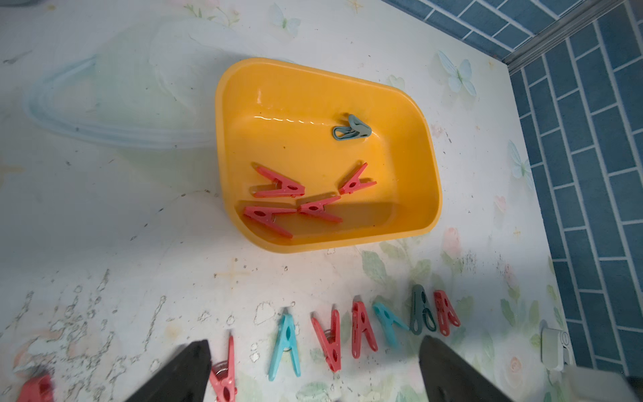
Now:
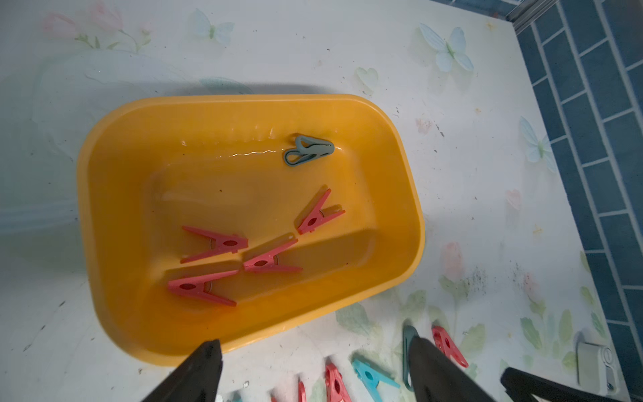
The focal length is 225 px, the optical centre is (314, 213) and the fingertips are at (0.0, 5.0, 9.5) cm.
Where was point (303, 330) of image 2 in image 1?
[337, 270]
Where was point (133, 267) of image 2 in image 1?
[230, 187]
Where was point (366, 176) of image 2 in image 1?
[394, 159]
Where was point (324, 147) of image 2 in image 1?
[366, 129]
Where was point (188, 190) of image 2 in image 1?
[261, 141]
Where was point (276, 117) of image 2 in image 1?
[338, 95]
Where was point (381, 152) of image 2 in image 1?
[411, 139]
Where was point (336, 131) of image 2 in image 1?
[376, 118]
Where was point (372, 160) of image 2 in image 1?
[402, 146]
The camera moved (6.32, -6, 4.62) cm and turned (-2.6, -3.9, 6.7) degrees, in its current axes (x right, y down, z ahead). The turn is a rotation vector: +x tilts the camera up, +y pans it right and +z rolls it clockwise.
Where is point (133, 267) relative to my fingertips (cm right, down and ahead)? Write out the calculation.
Same point in image 1: (230, 187)
Lens distortion: small
With the camera's turn undone = (230, 187) rotated by (2.6, 3.9, -6.7) degrees = (244, 186)
Parallax in x = 244 − 133 = 111 px
Pixels from centre = 244 − 314 = -70 px
Depth = (focal length × move right − pixels from centre × move ahead) ÷ parallax = (225 × 6.32 − (-70) × 4.62) ÷ 111 = (1422 − (-323.4)) ÷ 111 = 1745.4 ÷ 111 = 15.7 cm
Right of the camera ≈ -12.6 cm
Down from the camera ≈ 3.4 cm
Offset = (right, down, depth) − fingertips = (-12.6, 3.4, 15.7) − (0.0, 5.0, 9.5) = (-12.6, -1.6, 6.2) cm
Between the fingers? no
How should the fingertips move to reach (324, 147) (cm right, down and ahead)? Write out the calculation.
Same point in image 1: (366, 129)
Lens distortion: small
With the camera's turn undone = (366, 129) rotated by (2.6, 3.9, -6.7) degrees = (372, 109)
Parallax in x = 372 − 324 = 48 px
Pixels from centre = 372 − 314 = 58 px
Depth = (focal length × move right − pixels from centre × move ahead) ÷ parallax = (225 × 6.32 − 58 × 4.62) ÷ 48 = (1422 − 267.96) ÷ 48 = 1154.04 ÷ 48 = 24.0 cm
Right of the camera ≈ 1.1 cm
Down from the camera ≈ -6.6 cm
Offset = (right, down, depth) − fingertips = (1.1, -6.6, 24.0) − (0.0, 5.0, 9.5) = (1.1, -11.6, 14.5) cm
Between the fingers? no
